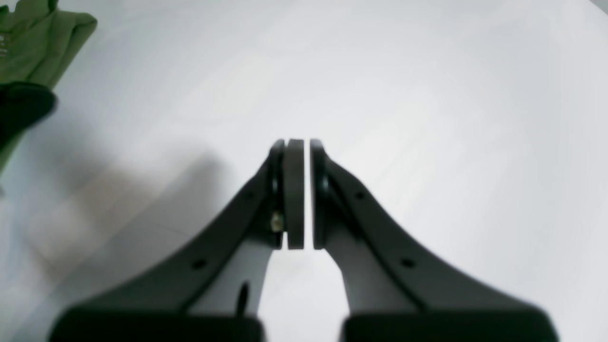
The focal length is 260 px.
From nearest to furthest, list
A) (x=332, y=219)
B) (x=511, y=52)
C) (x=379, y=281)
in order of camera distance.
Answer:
(x=379, y=281), (x=332, y=219), (x=511, y=52)

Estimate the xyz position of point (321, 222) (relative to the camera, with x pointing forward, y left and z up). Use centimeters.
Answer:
(9.8, -0.7, -1.9)

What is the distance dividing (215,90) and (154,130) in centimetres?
6.9

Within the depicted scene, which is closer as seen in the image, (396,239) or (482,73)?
(396,239)

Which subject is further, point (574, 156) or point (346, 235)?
point (574, 156)

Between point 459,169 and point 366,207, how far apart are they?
20.5cm

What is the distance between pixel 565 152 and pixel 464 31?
0.172 metres

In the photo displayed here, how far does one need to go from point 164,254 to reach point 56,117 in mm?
175

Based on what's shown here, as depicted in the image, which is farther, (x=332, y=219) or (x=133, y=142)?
(x=133, y=142)

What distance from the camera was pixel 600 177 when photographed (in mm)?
244

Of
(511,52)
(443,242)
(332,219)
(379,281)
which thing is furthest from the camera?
(511,52)

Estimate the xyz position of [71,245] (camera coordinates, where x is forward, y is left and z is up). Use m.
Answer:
(0.201, 0.182, -0.058)

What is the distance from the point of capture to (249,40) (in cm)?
28.7

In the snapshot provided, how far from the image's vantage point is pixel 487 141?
9.94 inches

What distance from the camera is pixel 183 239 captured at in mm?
206

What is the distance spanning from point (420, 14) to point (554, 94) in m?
0.174

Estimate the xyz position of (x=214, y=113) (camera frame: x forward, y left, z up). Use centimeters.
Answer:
(25.1, 8.6, 5.6)

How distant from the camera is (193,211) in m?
0.215

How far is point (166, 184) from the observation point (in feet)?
0.731

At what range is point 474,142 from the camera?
0.251 meters

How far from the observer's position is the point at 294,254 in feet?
0.674

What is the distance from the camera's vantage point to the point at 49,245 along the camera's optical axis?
0.200 m

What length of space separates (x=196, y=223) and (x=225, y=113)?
106mm
